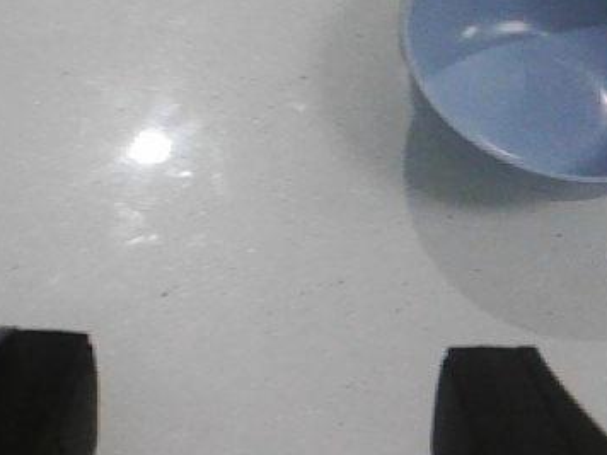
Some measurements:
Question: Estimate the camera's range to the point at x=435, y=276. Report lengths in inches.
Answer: 13.7

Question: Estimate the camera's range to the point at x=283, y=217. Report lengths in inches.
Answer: 14.0

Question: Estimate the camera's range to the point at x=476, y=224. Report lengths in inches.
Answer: 14.2

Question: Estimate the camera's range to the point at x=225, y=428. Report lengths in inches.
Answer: 12.5

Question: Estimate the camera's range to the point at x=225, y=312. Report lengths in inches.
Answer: 13.2

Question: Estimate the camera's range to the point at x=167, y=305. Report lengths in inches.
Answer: 13.2

